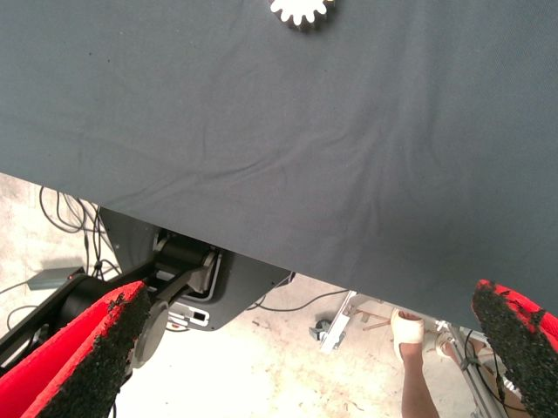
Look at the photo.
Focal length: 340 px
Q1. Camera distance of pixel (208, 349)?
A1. 144.9 cm.

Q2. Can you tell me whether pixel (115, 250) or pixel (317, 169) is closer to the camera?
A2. Pixel (317, 169).

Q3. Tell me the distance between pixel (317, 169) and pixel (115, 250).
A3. 92.6 cm.

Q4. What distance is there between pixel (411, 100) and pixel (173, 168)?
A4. 22.7 cm.

